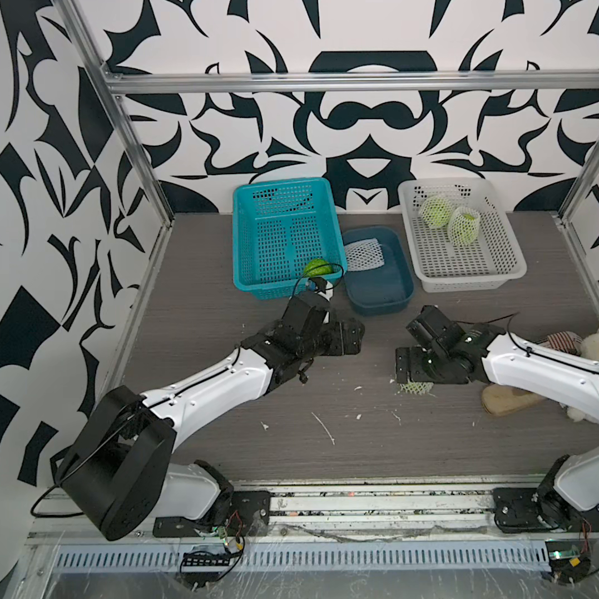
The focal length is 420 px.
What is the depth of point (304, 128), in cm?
106.2
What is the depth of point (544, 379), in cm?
53.1
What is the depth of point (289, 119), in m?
1.043
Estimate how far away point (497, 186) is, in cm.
119.3
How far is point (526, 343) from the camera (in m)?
0.585
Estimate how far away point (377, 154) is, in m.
1.117
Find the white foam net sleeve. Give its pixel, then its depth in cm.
(435, 209), 113.7 cm
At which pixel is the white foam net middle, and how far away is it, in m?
(463, 226), 1.102 m
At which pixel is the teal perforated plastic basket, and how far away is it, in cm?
(280, 226), 119.5 cm
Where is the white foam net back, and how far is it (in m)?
(366, 253), 1.084 m
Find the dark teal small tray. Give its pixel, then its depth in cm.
(380, 273), 110.6 cm
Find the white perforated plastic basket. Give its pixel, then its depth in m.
(461, 236), 1.116 m
